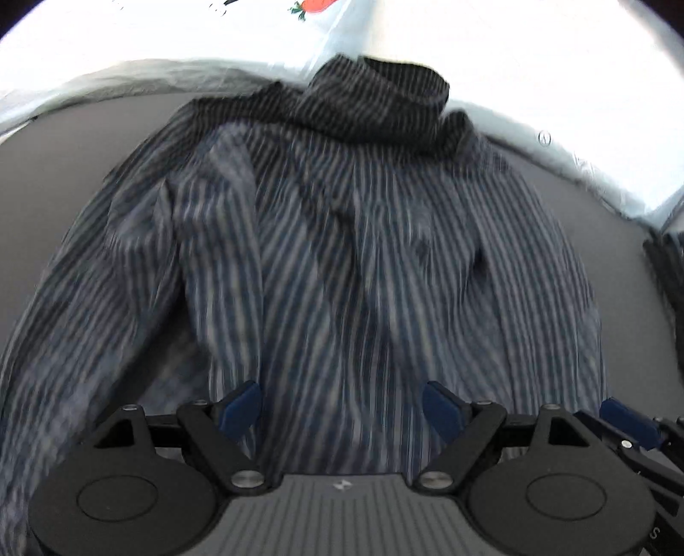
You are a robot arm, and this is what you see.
The picture puts the white sheet at (513,64) at a depth of 0.331 meters.
The distance of pixel (114,389) from the striped shirt at (342,240) is about 0.186 meters.
The distance between the lens and pixel (71,243) is 0.173 meters.
distance from pixel (71,243) to the white sheet at (513,64) is roughly 0.606 meters
Relative to the camera, the striped shirt at (342,240) sits at a depth of 0.227 meters.
Along the camera's viewing axis, pixel (489,150) is 0.359 meters out.
The estimated distance from pixel (541,136) to pixel (429,158) is 0.342 meters.
Of the two, pixel (541,136) and pixel (408,138), the farther is pixel (541,136).
